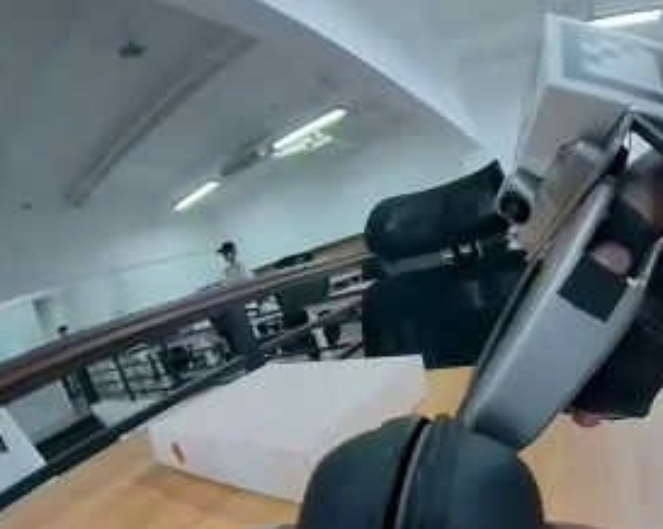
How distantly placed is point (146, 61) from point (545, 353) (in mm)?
3984

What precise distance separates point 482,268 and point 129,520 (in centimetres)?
72.0

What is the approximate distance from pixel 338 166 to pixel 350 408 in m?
5.134

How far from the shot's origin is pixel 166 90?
12.244ft

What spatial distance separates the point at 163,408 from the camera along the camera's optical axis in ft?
2.800

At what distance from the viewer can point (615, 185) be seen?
0.350 feet

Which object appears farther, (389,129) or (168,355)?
(389,129)

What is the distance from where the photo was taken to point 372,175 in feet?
16.447

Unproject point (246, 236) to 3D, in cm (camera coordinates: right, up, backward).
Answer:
(-136.1, 46.1, -610.2)

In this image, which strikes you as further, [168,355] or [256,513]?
[168,355]

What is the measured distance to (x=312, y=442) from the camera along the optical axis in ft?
0.946

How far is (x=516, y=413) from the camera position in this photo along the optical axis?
98 millimetres

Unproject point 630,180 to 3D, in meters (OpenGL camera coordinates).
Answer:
(0.109, 0.038, -0.112)

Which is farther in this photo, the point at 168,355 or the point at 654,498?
the point at 168,355

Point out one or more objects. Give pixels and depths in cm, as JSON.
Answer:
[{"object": "case", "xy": [423, 527], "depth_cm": 6.7}]

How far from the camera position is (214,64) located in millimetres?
3531

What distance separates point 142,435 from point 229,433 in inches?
16.12

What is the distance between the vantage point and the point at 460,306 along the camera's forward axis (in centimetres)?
72.8
